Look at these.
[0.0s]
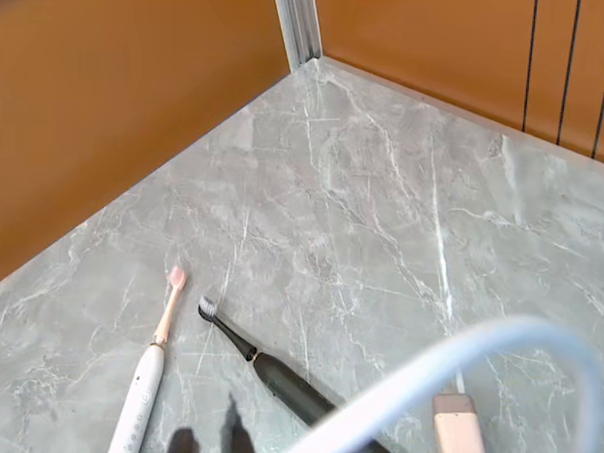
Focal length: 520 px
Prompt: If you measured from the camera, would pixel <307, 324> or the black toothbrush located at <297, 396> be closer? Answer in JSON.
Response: {"result": "black toothbrush located at <297, 396>"}

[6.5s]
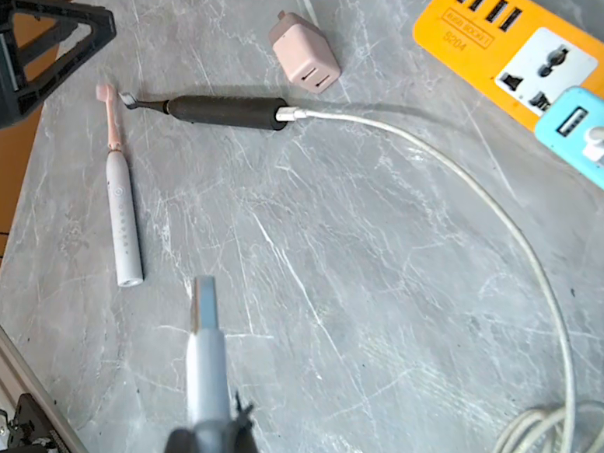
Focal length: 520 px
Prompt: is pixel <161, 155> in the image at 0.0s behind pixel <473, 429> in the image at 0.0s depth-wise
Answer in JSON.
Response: {"result": true}

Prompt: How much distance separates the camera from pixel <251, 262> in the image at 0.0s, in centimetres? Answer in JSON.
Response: {"result_cm": 55.8}

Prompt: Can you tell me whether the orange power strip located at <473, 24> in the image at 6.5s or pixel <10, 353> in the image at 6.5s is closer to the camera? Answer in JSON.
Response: {"result": "orange power strip located at <473, 24> in the image at 6.5s"}

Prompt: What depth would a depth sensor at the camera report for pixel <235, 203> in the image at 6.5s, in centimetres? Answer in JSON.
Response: {"result_cm": 44.4}

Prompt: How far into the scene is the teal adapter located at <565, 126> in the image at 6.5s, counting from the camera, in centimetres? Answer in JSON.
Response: {"result_cm": 23.6}

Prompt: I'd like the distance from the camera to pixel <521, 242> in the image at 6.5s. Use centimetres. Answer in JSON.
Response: {"result_cm": 28.8}

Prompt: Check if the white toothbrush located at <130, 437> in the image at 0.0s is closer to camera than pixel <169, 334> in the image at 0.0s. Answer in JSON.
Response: {"result": true}

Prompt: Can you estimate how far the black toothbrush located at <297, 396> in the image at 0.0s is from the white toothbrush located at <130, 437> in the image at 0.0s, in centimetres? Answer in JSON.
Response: {"result_cm": 14.1}

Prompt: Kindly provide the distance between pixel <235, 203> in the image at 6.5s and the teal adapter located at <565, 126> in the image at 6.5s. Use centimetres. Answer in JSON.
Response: {"result_cm": 26.7}

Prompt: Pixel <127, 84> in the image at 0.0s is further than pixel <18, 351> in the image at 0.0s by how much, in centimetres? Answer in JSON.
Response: {"result_cm": 11.6}

